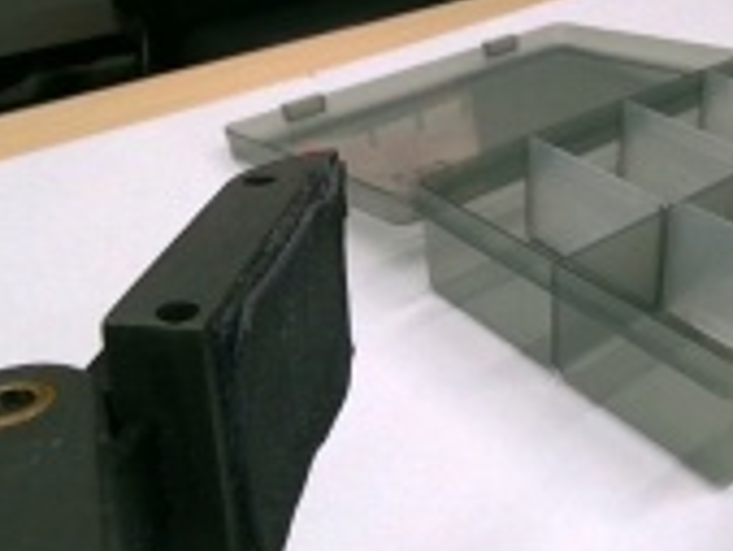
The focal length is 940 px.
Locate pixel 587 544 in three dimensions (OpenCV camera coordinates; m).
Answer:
(0.053, 0.065, 0.224)

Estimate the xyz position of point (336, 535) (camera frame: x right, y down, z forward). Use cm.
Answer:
(-0.6, 6.2, 23.6)

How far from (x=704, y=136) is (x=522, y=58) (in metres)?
0.177

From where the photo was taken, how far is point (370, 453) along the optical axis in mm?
258

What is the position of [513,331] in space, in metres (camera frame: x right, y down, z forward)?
(0.045, 0.017, 0.285)

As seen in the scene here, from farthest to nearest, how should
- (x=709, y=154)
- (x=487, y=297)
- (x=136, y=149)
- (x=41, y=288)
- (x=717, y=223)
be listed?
1. (x=136, y=149)
2. (x=41, y=288)
3. (x=709, y=154)
4. (x=487, y=297)
5. (x=717, y=223)

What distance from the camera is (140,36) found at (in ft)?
4.123

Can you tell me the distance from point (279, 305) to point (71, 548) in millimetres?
29

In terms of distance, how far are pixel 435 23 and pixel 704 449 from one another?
0.386 meters

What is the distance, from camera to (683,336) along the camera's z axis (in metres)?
0.219

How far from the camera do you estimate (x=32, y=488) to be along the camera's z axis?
2.66 inches

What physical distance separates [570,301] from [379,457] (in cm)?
6.5

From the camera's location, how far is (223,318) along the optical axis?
0.076 metres

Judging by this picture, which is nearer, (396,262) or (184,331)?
(184,331)

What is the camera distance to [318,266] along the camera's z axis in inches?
3.79

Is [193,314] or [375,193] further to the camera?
[375,193]

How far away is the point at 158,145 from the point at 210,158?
0.089 feet

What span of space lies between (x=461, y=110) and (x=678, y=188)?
126 millimetres

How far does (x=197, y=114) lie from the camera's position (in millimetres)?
453

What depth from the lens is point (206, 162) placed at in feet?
1.351

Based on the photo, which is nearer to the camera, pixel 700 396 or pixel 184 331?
pixel 184 331

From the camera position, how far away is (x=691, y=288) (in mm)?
278

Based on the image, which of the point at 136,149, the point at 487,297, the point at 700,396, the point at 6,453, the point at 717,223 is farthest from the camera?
the point at 136,149
